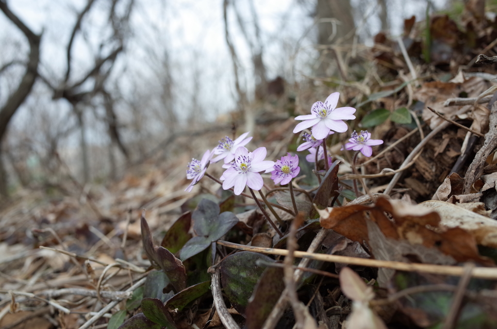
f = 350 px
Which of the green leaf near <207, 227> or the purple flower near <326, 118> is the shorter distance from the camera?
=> The purple flower.
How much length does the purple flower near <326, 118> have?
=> 2.0 centimetres.
